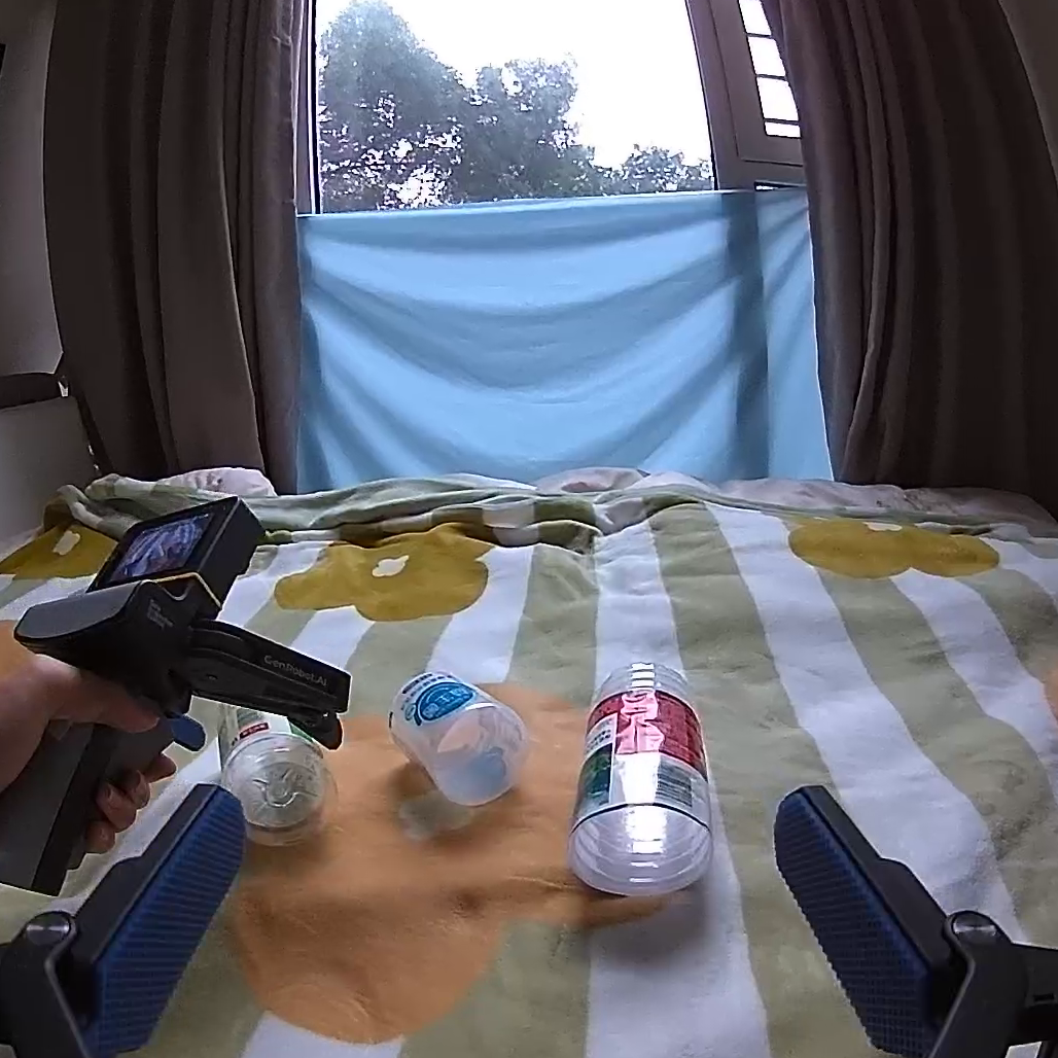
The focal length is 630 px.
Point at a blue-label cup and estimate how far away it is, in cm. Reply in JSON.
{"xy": [459, 735], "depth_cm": 33.5}
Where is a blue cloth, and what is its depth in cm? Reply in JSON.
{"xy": [557, 333], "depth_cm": 115.7}
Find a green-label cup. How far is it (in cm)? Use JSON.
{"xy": [279, 771], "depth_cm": 31.9}
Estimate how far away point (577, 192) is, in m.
1.086
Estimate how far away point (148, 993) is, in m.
0.071
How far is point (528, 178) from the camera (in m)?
1.083
